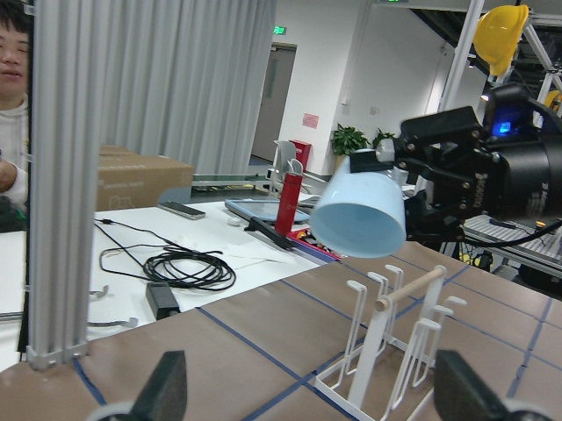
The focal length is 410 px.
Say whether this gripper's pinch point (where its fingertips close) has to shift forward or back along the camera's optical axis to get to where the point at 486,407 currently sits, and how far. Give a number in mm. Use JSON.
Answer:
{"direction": "back", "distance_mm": 50}

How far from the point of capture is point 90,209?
48.3cm

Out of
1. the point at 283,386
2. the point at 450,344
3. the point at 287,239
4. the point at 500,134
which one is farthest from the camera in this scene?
the point at 287,239

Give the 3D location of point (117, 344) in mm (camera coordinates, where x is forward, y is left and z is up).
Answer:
(589, 240, -191)

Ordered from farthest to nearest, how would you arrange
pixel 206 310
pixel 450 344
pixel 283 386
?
pixel 450 344, pixel 206 310, pixel 283 386

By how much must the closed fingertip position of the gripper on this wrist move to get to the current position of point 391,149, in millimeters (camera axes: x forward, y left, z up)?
(220, -88, 116)

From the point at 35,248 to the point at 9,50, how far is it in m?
0.96

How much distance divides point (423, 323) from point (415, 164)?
237 millimetres

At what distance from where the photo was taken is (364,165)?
0.39 metres

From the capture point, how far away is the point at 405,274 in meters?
1.12

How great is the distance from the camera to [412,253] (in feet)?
4.33

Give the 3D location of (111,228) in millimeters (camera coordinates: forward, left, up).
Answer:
(1173, 495, -47)

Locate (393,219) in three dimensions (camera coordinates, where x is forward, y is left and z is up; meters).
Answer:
(0.378, -0.103, -0.007)

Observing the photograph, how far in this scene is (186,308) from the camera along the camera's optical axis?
0.86 metres

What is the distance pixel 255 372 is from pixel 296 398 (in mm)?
71

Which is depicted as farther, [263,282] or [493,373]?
[263,282]

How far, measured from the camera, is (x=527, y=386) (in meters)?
0.72

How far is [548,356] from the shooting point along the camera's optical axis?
0.84 m

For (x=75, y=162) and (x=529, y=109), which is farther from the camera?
(x=75, y=162)

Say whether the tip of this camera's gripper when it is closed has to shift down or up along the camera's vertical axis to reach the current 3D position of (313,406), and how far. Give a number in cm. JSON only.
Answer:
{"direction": "down", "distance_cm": 21.0}

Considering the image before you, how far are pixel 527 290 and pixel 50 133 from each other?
1.29 meters

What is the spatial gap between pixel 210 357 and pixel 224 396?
0.08 metres

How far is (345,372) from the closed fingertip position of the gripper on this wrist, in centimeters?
51.9

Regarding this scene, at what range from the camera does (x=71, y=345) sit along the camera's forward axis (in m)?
0.52

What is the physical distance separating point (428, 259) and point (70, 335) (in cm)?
106.9

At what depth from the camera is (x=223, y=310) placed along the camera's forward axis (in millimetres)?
744

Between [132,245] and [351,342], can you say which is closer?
[351,342]
